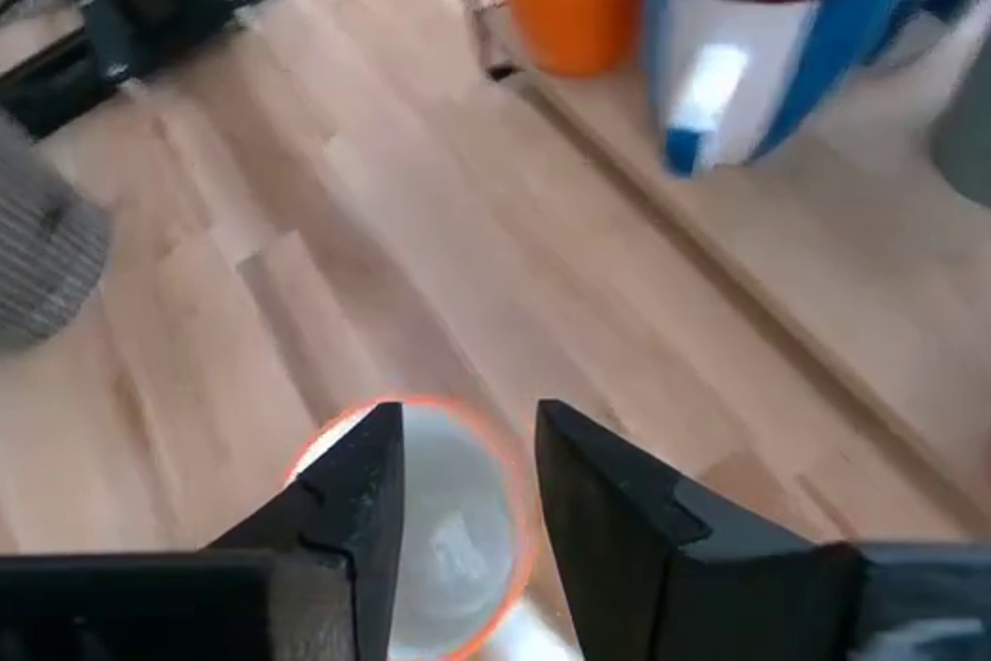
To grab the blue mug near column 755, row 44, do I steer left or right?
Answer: right
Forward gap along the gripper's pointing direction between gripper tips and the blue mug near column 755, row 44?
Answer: about 13.1 centimeters
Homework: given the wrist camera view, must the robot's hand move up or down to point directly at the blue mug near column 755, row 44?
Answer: up
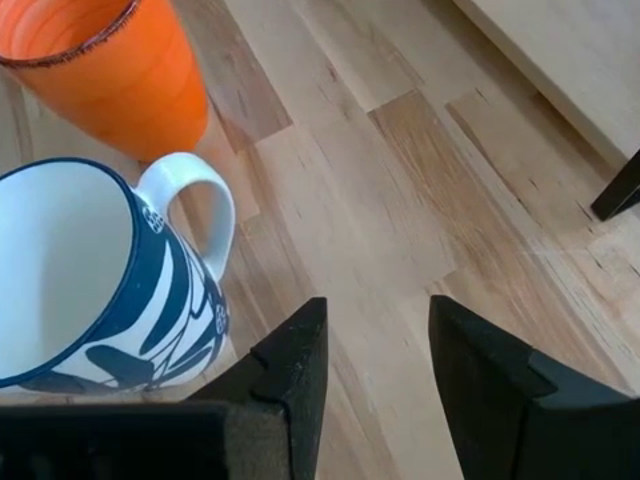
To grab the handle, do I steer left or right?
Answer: left
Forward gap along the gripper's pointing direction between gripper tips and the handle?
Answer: about 6.8 centimeters
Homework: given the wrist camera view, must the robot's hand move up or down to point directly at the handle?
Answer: up
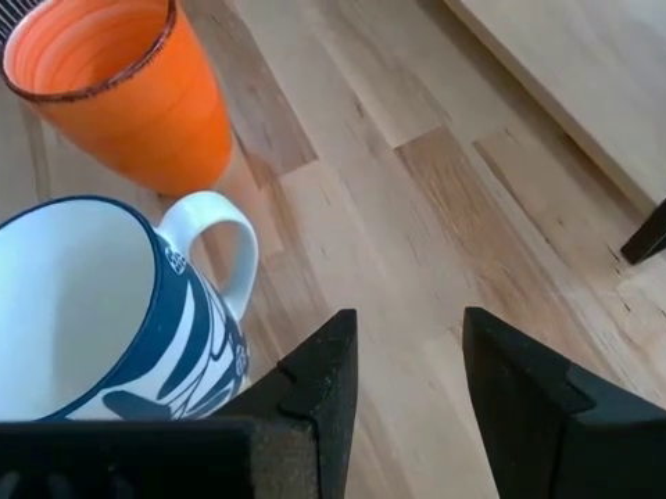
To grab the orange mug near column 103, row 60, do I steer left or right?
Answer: left
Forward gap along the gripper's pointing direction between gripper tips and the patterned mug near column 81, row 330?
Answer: about 6.0 centimeters
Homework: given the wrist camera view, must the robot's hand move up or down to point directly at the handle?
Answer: up
